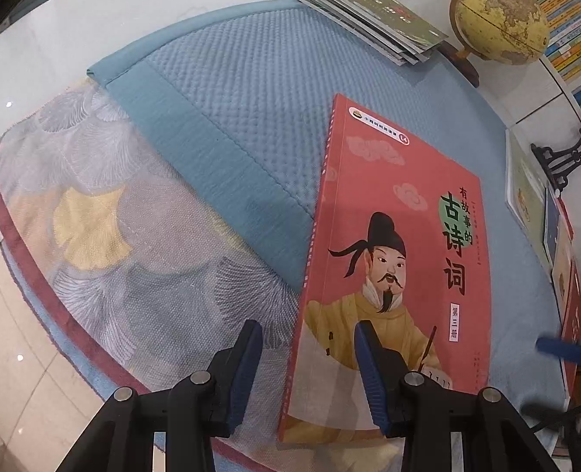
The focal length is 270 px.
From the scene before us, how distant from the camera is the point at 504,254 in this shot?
0.20 m

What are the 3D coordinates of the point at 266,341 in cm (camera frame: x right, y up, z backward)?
(-1.2, -4.9, -11.8)

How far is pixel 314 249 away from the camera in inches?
5.45

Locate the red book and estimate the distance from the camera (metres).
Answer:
[402,247], 0.157 metres

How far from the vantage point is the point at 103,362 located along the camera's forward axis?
0.09 m

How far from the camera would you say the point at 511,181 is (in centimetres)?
25.4

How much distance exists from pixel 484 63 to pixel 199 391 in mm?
709

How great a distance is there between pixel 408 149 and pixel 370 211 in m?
0.08

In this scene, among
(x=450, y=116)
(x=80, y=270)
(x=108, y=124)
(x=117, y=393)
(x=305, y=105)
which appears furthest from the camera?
(x=450, y=116)

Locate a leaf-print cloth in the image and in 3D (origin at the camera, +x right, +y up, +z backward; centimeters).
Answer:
(105, 229), at (-8.9, 0.5, -10.8)

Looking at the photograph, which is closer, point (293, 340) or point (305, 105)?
point (293, 340)

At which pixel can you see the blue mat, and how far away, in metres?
[240, 99], 0.157 metres

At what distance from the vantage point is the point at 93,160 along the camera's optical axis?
0.12 m

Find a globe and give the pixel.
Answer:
(500, 16)

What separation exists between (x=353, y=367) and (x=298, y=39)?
26.7cm

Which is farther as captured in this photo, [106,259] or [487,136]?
[487,136]

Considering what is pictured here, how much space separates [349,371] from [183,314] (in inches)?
3.43

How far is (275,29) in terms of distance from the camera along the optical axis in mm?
201

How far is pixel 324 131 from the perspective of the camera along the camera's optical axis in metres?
0.17

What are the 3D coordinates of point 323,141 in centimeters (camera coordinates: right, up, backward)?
(2.1, 6.1, -16.6)

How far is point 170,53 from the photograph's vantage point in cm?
15.4
